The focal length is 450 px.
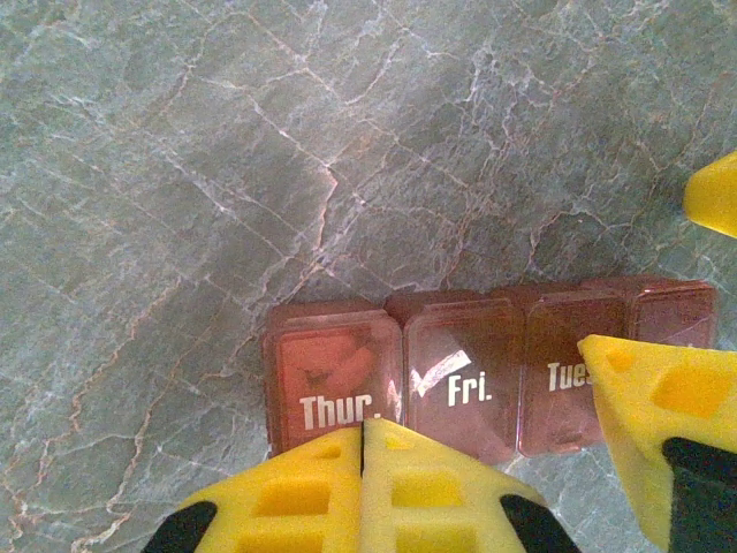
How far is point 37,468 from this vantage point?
0.10 m

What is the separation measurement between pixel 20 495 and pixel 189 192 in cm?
7.8

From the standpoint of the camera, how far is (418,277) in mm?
116

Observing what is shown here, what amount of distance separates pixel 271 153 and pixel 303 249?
2.3cm

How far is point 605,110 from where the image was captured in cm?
12.2

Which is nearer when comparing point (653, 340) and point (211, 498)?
point (211, 498)

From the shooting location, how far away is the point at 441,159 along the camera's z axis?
11.3 centimetres

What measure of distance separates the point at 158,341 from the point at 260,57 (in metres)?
0.07

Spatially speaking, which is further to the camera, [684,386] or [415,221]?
[415,221]

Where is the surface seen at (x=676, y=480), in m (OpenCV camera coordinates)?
(0.049, 0.032, 0.070)

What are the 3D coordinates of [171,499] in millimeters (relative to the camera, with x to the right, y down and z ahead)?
(-47, 54, 110)

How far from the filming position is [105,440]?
0.339ft

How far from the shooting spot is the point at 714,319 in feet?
0.38

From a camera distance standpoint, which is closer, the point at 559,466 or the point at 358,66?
the point at 358,66

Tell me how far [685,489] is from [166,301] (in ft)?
0.34

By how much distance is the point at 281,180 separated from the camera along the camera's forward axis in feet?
0.34

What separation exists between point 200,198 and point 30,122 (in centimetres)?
3.5

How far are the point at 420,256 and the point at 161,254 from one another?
0.06 m

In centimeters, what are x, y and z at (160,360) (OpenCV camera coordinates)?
(-4.6, 1.9, 10.4)

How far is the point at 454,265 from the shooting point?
0.389 feet

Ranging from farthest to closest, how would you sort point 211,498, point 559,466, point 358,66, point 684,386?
1. point 559,466
2. point 358,66
3. point 684,386
4. point 211,498

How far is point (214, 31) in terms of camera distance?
95 millimetres

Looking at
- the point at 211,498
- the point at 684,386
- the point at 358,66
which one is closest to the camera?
the point at 211,498
